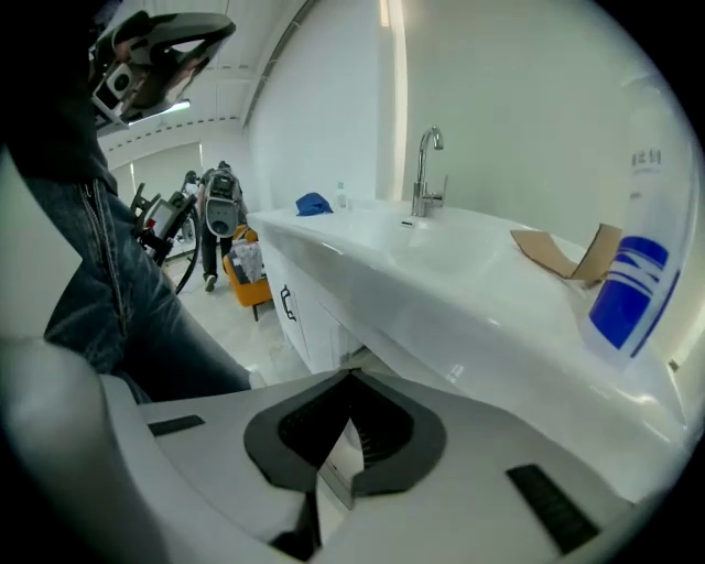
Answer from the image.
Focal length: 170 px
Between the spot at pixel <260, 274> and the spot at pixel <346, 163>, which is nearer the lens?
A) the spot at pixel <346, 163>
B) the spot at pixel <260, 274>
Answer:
A) the spot at pixel <346, 163>
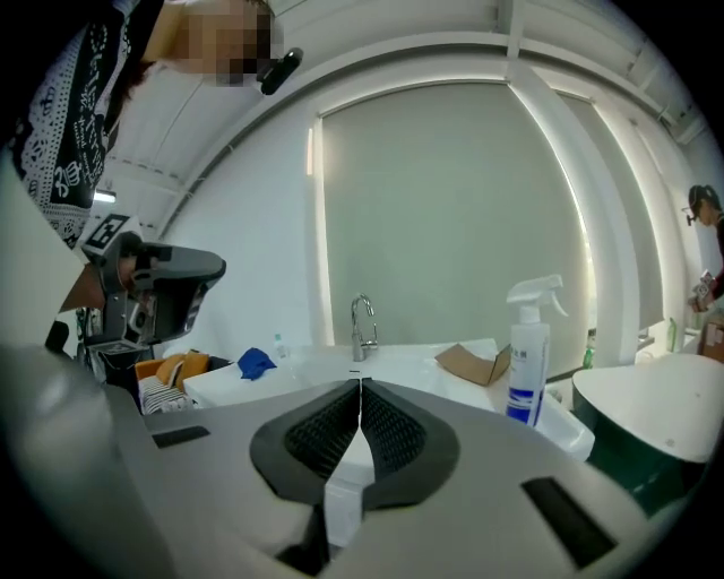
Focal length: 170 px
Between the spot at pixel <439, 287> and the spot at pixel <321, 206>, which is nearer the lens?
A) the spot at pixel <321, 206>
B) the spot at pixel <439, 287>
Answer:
B) the spot at pixel <439, 287>
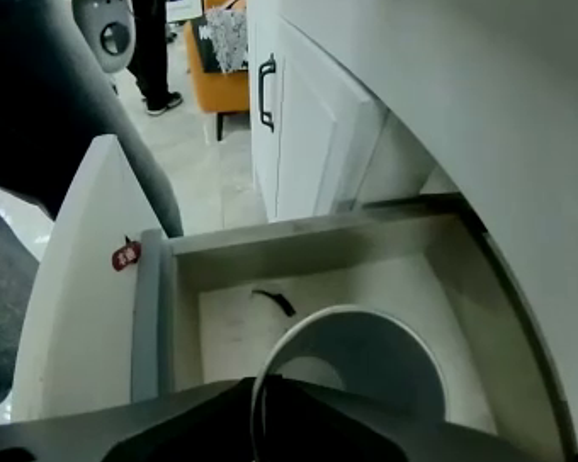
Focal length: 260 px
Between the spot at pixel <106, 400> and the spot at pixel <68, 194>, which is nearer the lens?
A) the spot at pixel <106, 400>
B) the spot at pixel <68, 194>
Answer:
A) the spot at pixel <106, 400>
